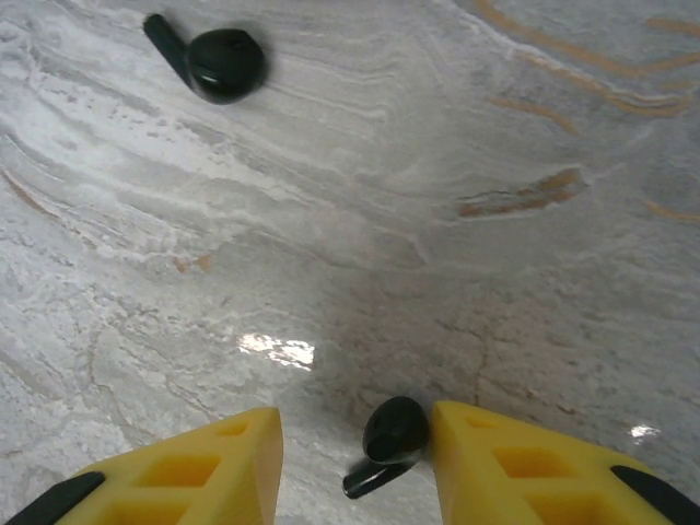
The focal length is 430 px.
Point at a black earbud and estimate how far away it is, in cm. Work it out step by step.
Position in the image: (222, 66)
Endpoints: (196, 92), (207, 32)
Apparent span = √((207 - 196)² + (92 - 32)²) = 61 px
Actual span ≈ 1.2 cm
Depth = focal length × actual span / apparent span = 430 × 1.2 / 61 = 8.5 cm
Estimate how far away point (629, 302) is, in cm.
8.2
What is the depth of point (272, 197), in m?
0.102
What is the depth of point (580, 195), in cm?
8.2
